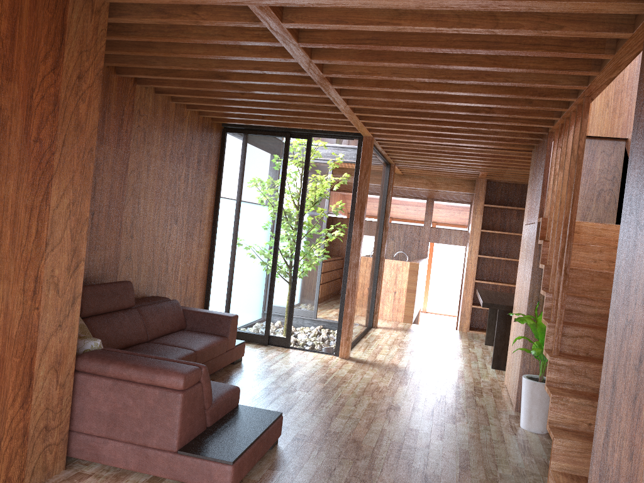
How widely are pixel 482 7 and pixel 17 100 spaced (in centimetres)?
190

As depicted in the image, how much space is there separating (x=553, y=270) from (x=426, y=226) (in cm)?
714

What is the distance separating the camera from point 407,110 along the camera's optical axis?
4283mm

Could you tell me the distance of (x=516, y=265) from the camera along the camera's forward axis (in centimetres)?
854

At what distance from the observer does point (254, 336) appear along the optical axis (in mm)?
5996

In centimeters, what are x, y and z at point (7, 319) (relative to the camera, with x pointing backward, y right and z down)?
(-229, -133, 31)

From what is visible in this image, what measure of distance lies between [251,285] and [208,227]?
2.56 ft

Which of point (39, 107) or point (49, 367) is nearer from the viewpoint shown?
point (39, 107)

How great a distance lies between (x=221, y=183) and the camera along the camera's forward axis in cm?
607

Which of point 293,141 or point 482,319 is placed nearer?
point 293,141

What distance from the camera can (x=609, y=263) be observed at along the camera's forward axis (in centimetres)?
403

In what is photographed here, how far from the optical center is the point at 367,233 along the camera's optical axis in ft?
21.6

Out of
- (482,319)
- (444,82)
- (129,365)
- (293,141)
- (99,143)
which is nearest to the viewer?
(129,365)

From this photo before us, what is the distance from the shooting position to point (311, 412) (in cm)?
400

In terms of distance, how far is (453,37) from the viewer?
280cm

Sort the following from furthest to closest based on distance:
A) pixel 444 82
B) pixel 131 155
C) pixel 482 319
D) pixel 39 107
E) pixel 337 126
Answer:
pixel 482 319
pixel 337 126
pixel 131 155
pixel 444 82
pixel 39 107

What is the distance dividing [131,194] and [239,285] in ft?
6.05

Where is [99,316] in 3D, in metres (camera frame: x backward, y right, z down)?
(-3.85, -1.60, 0.50)

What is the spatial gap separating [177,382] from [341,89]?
7.89 feet

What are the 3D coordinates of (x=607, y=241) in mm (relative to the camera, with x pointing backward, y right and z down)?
(-4225, 2092, -27)

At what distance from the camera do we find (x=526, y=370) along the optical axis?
455cm

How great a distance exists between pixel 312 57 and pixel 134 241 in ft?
7.64

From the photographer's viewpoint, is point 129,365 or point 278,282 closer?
point 129,365
